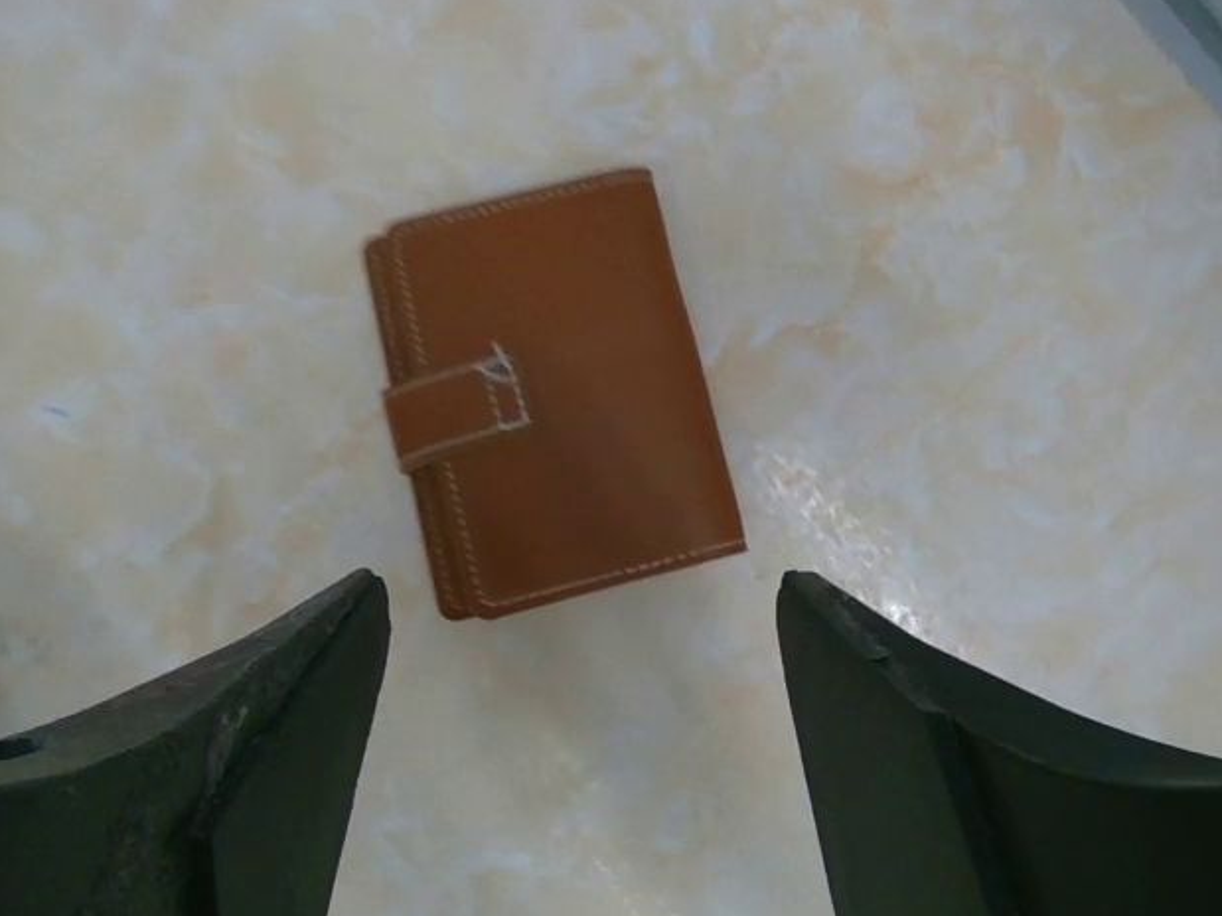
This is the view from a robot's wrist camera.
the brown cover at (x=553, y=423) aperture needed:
8 cm.
